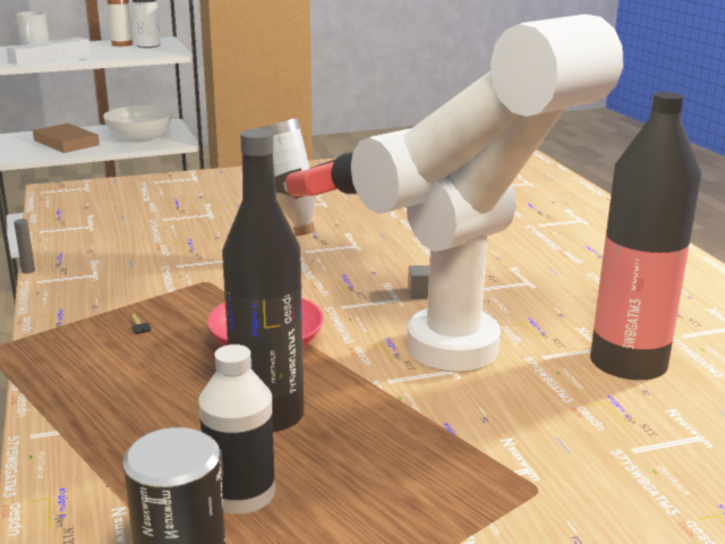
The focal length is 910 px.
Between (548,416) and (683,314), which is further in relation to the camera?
(683,314)

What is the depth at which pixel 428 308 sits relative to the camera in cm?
104.8

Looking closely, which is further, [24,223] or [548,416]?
[24,223]

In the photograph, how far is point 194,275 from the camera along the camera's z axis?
1260 mm

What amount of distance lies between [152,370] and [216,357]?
28.9cm

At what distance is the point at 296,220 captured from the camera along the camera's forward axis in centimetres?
126.7

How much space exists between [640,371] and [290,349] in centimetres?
40.1

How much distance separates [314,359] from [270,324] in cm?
19.4

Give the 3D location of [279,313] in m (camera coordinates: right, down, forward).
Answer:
(-0.080, 0.040, 0.866)

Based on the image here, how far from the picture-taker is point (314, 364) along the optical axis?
104.2 centimetres

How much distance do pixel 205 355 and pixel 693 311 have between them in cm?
62.4

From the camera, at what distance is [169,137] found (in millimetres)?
2487

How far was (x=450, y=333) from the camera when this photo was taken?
1032 millimetres

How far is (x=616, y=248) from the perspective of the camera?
97.6cm

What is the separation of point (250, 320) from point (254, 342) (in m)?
0.03

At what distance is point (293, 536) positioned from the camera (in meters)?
0.78

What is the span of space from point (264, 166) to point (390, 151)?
0.16 meters

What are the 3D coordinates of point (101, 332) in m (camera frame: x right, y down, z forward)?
(-0.320, 0.074, 1.106)

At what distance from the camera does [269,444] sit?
79.6cm

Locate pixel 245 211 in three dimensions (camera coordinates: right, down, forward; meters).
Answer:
(-0.109, -0.056, 0.843)
